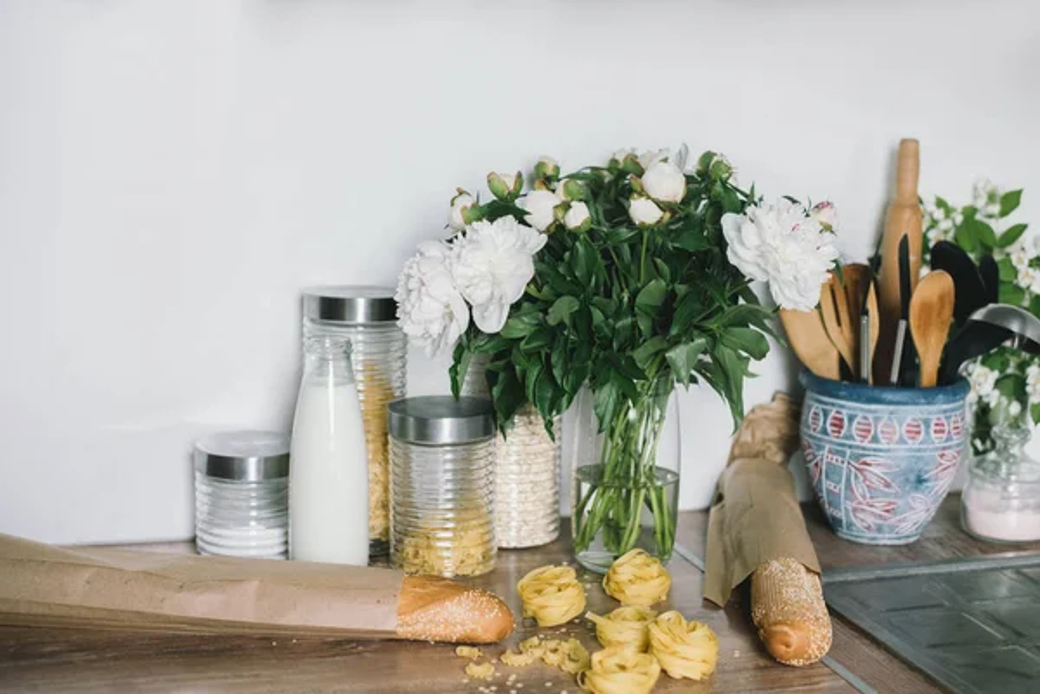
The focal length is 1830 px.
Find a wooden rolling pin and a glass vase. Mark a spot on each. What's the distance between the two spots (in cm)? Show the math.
Wooden rolling pin: at (890, 250), depth ≈ 188.2 cm
Glass vase: at (626, 477), depth ≈ 172.3 cm
Offset in the image plane ≈ 35.8 cm
Depth offset = 188.2 - 172.3 = 15.9 cm
Total distance = sqrt(offset in the image plane^2 + depth offset^2) = sqrt(35.8^2 + 15.9^2) = 39.2 cm
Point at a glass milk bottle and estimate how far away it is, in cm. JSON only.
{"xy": [328, 460], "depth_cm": 165.1}
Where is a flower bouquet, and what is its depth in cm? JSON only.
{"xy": [612, 307], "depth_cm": 165.4}
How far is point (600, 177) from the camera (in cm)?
177.1
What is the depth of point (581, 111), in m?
1.845
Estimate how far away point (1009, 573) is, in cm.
176.4
